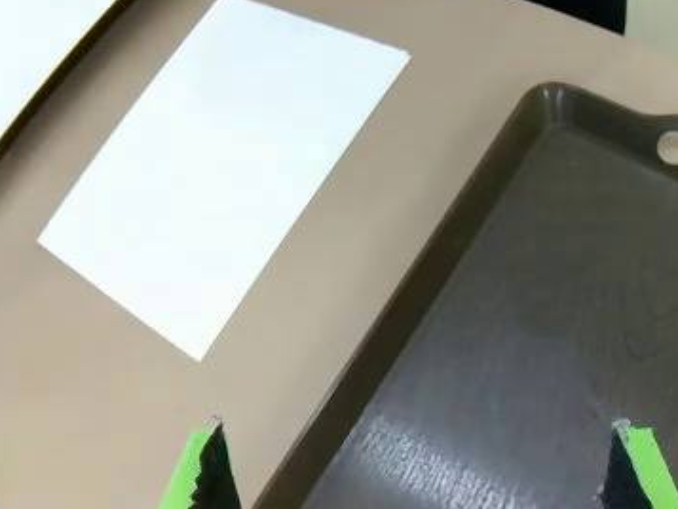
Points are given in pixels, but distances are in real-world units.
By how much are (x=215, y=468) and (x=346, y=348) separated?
0.33m

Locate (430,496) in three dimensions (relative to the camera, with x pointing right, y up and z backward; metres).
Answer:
(0.054, -0.151, -0.405)

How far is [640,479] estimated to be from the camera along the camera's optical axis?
0.11 metres

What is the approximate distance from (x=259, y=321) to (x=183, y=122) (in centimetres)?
20.3

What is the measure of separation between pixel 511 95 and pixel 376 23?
14.2 centimetres

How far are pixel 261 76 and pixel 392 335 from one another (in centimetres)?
26.9

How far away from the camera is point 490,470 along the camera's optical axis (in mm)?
402

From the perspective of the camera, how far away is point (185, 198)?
1.801ft

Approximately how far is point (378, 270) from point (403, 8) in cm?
24.4

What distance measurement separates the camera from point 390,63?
0.55 m

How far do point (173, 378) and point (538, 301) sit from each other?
0.867 feet

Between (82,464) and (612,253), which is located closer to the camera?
(612,253)

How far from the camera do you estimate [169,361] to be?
495mm

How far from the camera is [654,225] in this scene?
0.43 metres

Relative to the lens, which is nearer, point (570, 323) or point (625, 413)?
point (625, 413)

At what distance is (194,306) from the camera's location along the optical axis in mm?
507

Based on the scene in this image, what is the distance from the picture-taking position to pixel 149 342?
50.6 cm

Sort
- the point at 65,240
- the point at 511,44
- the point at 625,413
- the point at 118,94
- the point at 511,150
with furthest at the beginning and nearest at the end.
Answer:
the point at 118,94, the point at 65,240, the point at 511,44, the point at 511,150, the point at 625,413

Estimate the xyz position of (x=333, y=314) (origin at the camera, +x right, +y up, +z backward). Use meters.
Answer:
(-0.004, -0.042, -0.476)

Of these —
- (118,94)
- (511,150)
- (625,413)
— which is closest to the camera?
(625,413)

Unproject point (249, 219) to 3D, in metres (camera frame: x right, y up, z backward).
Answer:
(-0.069, 0.027, -0.524)

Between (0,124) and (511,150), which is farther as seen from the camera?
(0,124)

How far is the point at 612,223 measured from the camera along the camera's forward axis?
1.446 feet
